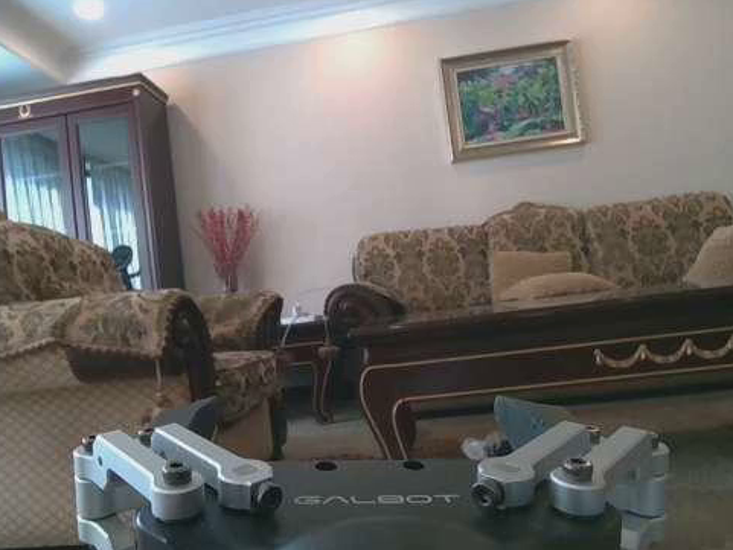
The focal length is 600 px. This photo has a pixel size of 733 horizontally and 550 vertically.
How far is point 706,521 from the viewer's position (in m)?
1.381

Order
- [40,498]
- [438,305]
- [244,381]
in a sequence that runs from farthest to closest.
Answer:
[438,305]
[244,381]
[40,498]

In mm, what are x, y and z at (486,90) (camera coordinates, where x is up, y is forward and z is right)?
(1121, 3695, 728)

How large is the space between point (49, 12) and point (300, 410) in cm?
276.6

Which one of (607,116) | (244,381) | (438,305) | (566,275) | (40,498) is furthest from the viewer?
(607,116)

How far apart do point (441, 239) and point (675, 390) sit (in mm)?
1372

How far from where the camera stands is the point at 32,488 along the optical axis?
1460mm

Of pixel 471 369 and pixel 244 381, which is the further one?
pixel 244 381

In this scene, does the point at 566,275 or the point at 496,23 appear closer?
the point at 566,275

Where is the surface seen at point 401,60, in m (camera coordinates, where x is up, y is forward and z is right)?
(1.343, 3.764, 0.217)

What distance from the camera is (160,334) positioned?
132.7 centimetres

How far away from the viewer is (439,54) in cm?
374.7

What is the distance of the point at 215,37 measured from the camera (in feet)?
12.619

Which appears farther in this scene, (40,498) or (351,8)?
(351,8)

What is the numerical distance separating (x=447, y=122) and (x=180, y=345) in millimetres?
2683

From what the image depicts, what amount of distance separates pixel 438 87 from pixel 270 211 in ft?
4.236

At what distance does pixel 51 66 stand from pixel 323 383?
110.32 inches

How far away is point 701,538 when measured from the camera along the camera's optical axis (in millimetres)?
1299

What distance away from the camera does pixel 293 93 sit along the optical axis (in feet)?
12.485

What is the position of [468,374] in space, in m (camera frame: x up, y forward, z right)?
(-0.254, 1.562, 0.260)

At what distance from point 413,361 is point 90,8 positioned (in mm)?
3154

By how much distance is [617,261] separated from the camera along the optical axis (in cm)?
327.1

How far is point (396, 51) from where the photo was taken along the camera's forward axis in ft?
12.363
